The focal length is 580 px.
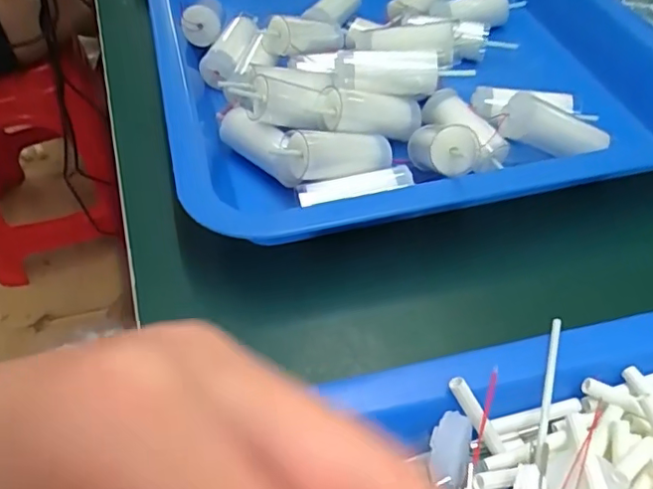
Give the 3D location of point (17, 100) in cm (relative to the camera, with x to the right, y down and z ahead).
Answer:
(-51.2, -23.6, 98.0)

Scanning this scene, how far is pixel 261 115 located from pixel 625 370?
18.5 cm

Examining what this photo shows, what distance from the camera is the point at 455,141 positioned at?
239 mm

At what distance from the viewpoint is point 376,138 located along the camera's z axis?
10.76 inches

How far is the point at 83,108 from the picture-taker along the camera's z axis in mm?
991

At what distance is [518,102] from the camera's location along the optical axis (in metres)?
0.27

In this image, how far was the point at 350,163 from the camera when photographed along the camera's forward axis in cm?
25.6

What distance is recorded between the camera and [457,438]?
165mm

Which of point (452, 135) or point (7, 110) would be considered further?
point (7, 110)

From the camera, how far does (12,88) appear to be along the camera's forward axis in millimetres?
960

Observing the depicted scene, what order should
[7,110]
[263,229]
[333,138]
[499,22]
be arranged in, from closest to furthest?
[263,229] → [333,138] → [499,22] → [7,110]

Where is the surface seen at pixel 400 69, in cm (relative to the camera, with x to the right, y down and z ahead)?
(3.5, -8.4, 28.4)

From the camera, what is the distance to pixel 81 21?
0.91 meters

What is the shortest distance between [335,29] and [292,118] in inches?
4.27

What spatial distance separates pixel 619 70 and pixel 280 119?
21.5cm

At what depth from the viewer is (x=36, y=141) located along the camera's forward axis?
1433 millimetres

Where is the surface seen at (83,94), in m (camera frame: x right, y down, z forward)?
(-0.398, -0.244, 0.972)

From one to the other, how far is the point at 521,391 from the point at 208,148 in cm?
18.7

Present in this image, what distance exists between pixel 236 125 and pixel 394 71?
81 mm

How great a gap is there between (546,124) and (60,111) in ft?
3.07

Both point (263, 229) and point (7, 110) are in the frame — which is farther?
point (7, 110)

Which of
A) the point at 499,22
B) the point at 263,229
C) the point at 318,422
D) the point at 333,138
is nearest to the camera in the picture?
the point at 318,422
